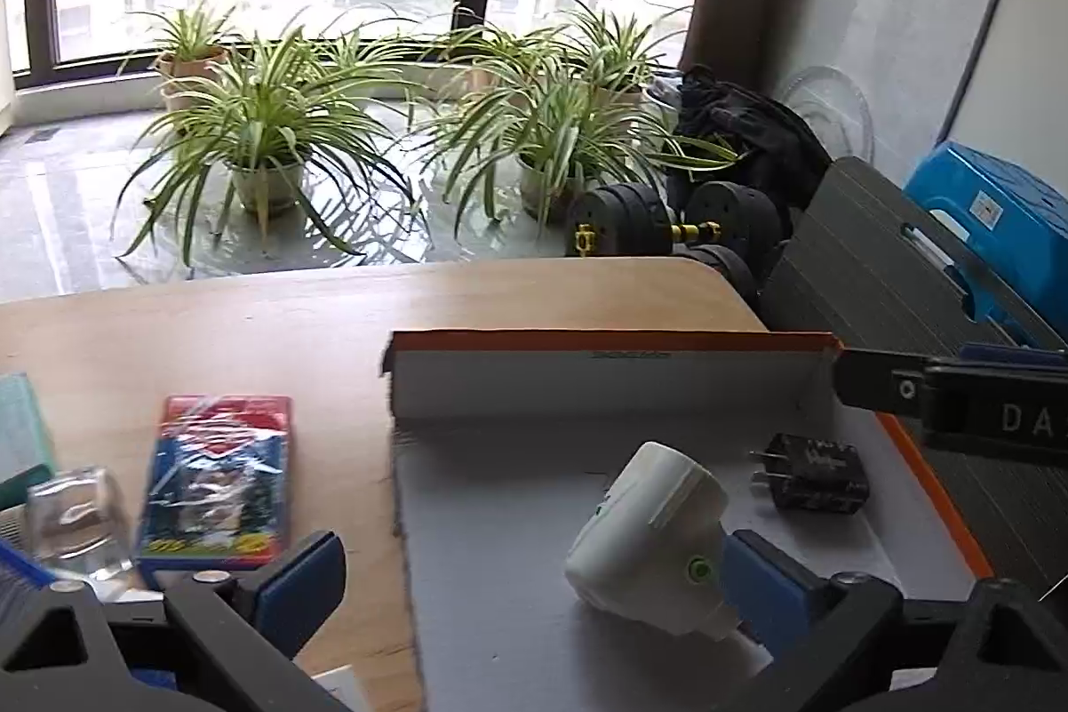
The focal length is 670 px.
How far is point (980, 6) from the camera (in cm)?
86.4
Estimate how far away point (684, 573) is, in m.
0.211
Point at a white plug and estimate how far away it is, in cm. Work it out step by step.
Position in the image: (644, 561)
Opposite edges: (637, 620), (710, 474)
Size in the image = √((710 - 637)² + (620 - 474)²) = 163 px
Physical size ≈ 5.5 cm
Depth = focal length × physical size / size in the image = 670 × 5.5 / 163 = 22.6 cm
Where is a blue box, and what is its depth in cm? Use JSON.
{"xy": [1054, 256], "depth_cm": 53.4}
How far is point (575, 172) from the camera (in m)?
1.110
